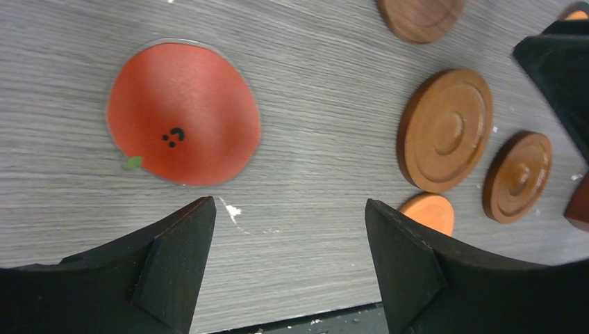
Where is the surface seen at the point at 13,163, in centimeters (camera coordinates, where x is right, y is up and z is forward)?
(-13.6, 0.2, 14.4)

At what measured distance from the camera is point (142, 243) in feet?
0.281

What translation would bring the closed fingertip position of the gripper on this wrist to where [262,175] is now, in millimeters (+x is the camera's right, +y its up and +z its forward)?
(-18, 13, 55)

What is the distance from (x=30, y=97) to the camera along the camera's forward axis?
13.9 cm

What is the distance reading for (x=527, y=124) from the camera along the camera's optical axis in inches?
13.01

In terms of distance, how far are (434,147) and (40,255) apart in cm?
28.6

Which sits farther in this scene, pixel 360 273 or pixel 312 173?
pixel 360 273

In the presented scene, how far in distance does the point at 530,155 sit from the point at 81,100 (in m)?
0.416

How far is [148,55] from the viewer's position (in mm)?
154

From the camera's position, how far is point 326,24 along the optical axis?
194 mm

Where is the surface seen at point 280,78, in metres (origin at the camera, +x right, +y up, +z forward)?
(-0.009, 0.057, 0.191)

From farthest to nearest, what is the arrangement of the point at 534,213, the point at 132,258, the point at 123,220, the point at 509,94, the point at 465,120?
the point at 534,213 > the point at 509,94 > the point at 465,120 > the point at 123,220 > the point at 132,258

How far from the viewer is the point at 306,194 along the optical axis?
0.740 feet

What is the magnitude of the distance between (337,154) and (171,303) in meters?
0.158

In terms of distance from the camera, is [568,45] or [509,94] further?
[509,94]

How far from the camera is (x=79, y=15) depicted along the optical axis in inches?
5.46

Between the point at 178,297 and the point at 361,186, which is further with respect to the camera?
the point at 361,186

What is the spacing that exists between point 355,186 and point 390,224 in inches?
5.26

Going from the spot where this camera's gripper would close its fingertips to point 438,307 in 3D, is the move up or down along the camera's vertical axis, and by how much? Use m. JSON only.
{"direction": "down", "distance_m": 0.017}

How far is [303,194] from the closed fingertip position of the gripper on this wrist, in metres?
0.076

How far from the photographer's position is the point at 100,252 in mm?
79

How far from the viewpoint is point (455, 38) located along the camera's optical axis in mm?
246

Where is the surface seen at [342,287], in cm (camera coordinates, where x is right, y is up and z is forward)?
(4.4, -11.0, 27.3)

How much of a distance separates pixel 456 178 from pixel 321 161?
0.491 feet

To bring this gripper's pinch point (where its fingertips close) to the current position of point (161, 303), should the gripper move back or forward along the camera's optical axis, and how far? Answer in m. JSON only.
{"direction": "back", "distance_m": 0.060}

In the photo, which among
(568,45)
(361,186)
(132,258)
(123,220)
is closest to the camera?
(132,258)

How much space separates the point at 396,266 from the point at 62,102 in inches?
6.63
